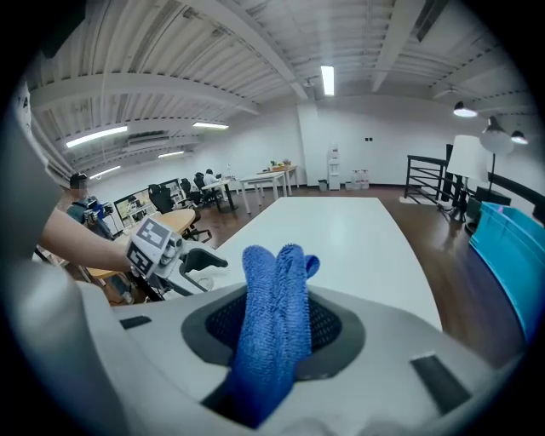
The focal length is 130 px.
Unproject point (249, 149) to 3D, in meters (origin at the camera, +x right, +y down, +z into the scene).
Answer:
(-0.867, -2.356, 4.182)

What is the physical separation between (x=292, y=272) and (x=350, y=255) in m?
0.298

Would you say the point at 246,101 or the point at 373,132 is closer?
the point at 373,132

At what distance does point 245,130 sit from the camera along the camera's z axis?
12.930 feet

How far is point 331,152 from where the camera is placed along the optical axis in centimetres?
315.0

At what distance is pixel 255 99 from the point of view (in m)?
3.060

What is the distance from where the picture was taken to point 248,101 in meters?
3.027

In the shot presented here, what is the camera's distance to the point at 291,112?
3221 millimetres

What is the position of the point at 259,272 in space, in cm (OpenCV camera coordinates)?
(-1.0, 3.8, 8.0)

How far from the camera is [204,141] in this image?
469.1 cm

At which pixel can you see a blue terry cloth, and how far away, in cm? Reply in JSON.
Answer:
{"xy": [272, 331], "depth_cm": 5.5}

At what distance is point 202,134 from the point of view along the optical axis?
459.7 cm

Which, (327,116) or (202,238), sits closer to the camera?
(202,238)

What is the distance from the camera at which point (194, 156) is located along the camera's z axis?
16.962ft

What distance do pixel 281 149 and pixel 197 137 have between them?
3.923 m

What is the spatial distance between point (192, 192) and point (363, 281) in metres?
4.898

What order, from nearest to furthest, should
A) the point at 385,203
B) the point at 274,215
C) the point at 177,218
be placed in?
the point at 274,215 → the point at 177,218 → the point at 385,203

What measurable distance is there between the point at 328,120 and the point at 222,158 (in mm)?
4005
